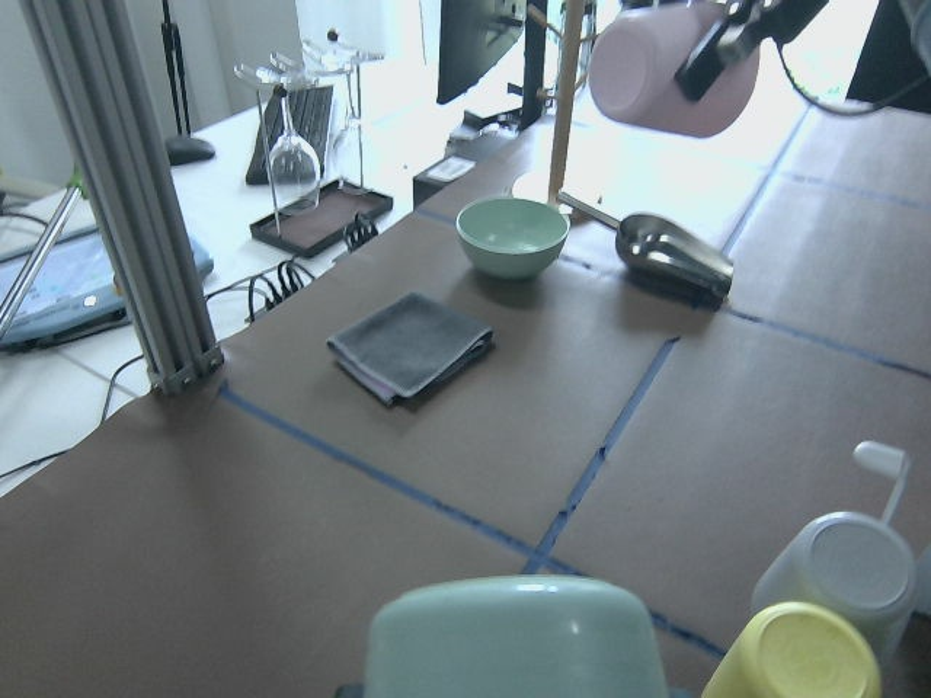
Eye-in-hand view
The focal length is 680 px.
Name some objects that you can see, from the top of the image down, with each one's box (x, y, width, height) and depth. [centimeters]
1. black monitor: [436, 0, 91, 105], 120.5 cm
2. wine glass: [269, 87, 52, 127], 106.1 cm
3. brown tray: [250, 182, 143, 75], 107.0 cm
4. metal scoop: [557, 192, 176, 113], 81.3 cm
5. green bowl: [457, 196, 112, 83], 86.2 cm
6. blue electronic device: [0, 225, 214, 125], 91.9 cm
7. gray cloth: [327, 292, 166, 112], 70.2 cm
8. white plastic cup: [751, 512, 165, 151], 35.2 cm
9. yellow cup: [701, 602, 181, 96], 30.3 cm

